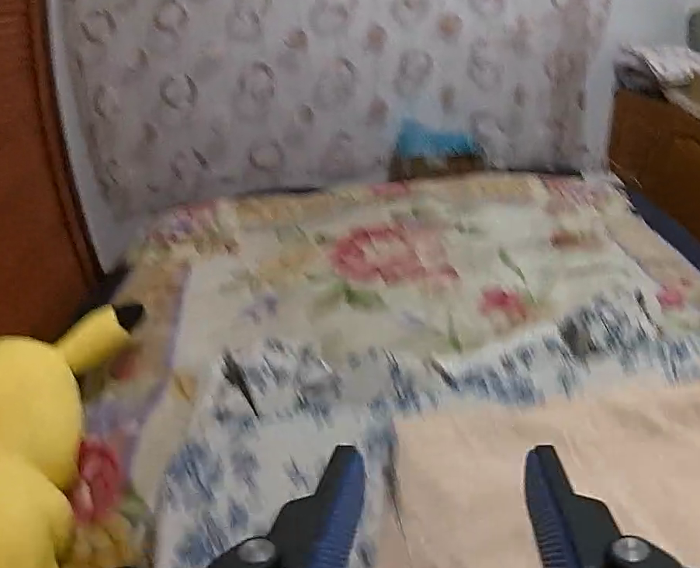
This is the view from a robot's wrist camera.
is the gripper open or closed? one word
Open
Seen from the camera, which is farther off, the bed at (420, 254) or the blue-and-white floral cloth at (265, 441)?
The bed
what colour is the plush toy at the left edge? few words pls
yellow with a black tip
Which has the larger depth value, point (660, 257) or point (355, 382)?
Point (660, 257)
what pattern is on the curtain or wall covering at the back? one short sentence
It has a repeating pattern of ring-like circles and smaller blotches.
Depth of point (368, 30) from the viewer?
170.0 centimeters
